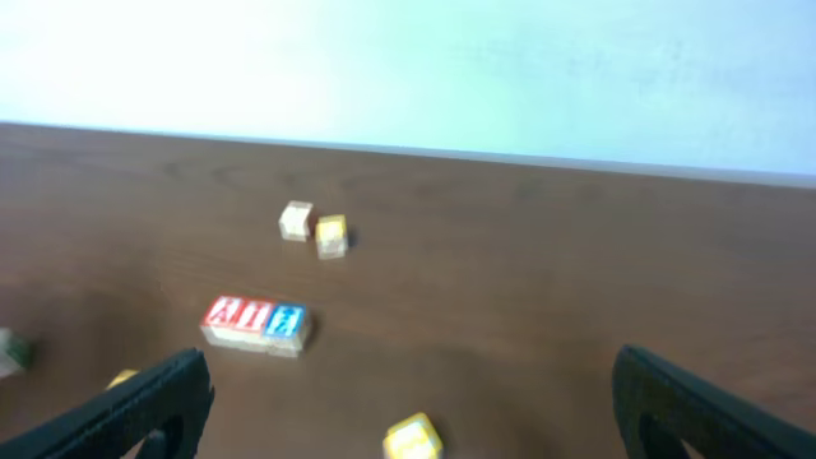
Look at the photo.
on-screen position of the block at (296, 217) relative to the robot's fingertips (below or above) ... Above
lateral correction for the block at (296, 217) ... Left
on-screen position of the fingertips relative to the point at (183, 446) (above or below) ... Above
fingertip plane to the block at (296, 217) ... 37.5 centimetres
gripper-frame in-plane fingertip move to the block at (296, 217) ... Left by 12.9 centimetres; down by 12.0 centimetres
